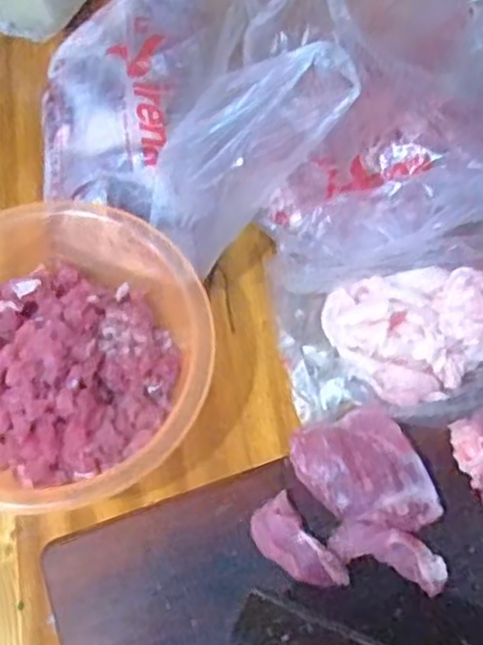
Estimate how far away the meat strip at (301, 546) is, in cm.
51.8
